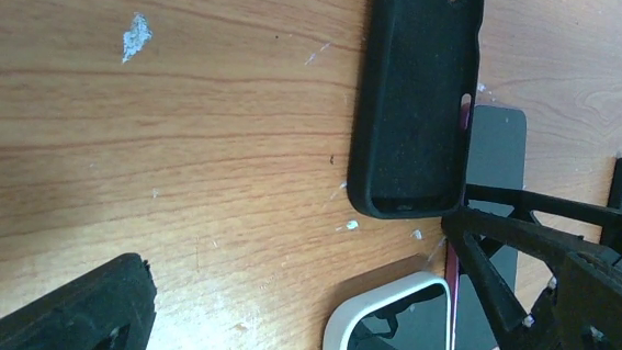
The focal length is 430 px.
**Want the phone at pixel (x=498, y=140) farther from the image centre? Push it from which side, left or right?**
left

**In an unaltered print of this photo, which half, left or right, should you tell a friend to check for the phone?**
right

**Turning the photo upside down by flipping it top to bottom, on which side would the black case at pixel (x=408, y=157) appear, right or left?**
right

